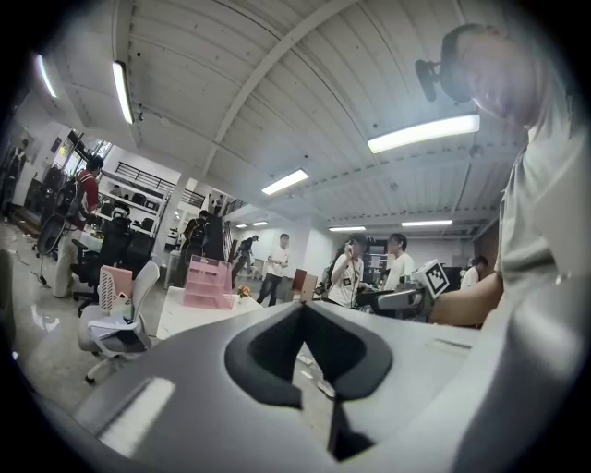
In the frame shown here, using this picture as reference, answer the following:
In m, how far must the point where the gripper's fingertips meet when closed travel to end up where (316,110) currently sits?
2.032

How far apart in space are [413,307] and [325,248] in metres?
4.840

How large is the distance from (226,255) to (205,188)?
5280 millimetres

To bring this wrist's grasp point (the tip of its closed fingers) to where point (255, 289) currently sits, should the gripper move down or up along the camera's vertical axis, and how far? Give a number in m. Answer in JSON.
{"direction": "down", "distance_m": 1.726}

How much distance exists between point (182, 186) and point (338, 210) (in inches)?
168.90

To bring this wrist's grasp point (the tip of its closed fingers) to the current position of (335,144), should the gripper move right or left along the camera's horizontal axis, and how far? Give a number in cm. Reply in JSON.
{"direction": "right", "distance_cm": 54.6}

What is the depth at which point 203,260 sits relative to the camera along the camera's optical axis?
0.986 metres

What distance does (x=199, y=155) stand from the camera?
249.0 cm

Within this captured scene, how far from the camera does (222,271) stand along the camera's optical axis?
0.824 meters

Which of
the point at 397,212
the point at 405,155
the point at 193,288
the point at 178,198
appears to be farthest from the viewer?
the point at 397,212

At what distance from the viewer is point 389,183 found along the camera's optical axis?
2.313 metres

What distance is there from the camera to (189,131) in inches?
69.37

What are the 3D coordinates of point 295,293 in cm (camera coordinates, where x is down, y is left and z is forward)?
(164.1, 7.3, 379.7)

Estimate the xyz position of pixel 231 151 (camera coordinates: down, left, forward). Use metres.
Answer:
(-1.627, 1.299, 2.298)

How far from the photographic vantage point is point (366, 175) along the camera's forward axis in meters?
2.135

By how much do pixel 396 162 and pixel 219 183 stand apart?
4131 millimetres

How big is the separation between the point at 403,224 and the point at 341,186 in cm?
201.2

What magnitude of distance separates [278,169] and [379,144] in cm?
201.4

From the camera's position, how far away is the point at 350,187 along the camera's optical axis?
109.63 inches

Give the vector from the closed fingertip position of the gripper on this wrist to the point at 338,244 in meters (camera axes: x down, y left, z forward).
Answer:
(0.276, -1.551, 5.193)

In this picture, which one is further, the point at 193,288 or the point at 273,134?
the point at 273,134

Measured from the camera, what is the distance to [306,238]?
4.502 meters

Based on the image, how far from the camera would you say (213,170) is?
3.056m

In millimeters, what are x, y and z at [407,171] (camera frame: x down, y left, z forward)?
(-984, -1659, 1682)

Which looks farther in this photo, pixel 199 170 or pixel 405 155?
pixel 199 170

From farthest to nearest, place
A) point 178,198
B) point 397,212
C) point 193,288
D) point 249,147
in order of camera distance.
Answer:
point 397,212 → point 178,198 → point 249,147 → point 193,288

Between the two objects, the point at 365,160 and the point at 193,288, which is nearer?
the point at 193,288
